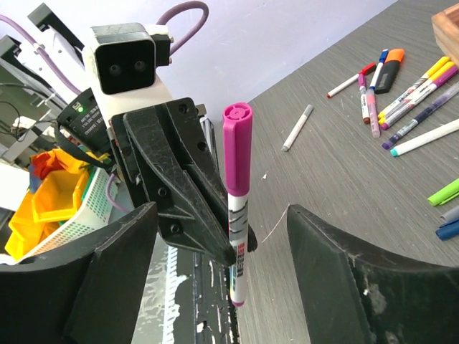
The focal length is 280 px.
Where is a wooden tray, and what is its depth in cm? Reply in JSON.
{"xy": [445, 21], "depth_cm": 44.4}
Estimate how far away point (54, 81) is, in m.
0.352
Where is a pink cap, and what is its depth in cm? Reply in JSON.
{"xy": [238, 115], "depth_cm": 10.9}
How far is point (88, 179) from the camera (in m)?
0.846
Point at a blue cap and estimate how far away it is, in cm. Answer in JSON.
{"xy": [448, 229], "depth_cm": 29.6}
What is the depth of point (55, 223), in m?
0.805
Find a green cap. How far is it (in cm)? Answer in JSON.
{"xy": [450, 191], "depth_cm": 31.8}
